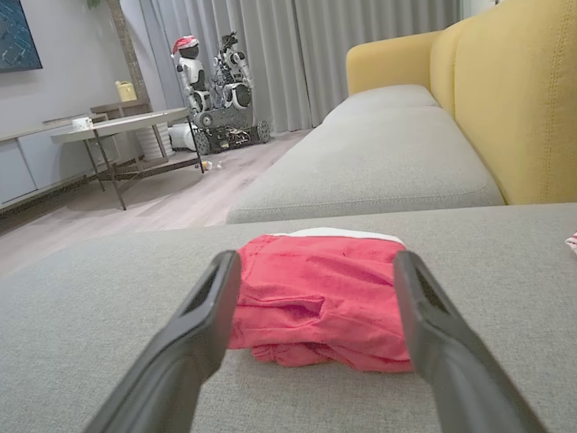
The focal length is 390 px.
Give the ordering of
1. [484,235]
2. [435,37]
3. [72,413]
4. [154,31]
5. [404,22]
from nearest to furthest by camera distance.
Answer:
[72,413] < [484,235] < [435,37] < [404,22] < [154,31]

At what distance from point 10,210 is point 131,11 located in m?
2.229

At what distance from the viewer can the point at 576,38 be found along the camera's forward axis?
0.513 metres

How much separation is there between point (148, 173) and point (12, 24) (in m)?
1.283

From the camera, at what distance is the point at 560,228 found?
1.324ft

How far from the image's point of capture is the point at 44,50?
2.882 m

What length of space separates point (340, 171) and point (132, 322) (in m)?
0.560

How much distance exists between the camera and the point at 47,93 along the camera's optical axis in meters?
2.883

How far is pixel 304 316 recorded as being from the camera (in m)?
0.266

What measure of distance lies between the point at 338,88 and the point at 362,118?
2.505m

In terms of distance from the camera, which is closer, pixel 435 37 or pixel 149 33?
pixel 435 37

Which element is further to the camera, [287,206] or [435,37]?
[435,37]

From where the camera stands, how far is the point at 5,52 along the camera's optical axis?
8.310 ft

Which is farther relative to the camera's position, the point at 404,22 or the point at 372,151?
the point at 404,22

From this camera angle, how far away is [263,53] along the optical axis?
3853 millimetres

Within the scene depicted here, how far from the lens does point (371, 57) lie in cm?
279.4

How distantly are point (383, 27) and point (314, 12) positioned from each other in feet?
2.111

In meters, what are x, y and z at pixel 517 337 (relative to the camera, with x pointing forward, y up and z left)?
(0.265, -0.087, -0.164)

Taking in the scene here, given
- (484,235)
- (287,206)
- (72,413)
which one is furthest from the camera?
(287,206)

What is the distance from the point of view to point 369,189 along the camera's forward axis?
74.8 cm

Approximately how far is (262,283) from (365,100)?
2.057 metres

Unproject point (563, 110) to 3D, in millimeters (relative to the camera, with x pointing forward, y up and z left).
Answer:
(546, 156, -405)

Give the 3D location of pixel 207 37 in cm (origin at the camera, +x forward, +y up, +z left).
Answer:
(394.0, 176.6, 78.9)
